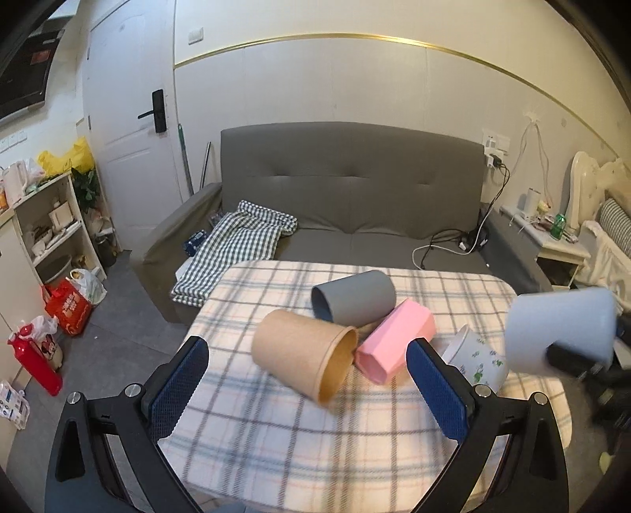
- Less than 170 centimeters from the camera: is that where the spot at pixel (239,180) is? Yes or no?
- Yes.
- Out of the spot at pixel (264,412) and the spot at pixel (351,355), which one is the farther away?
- The spot at pixel (351,355).
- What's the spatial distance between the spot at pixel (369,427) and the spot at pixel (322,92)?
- About 109.2 centimeters.
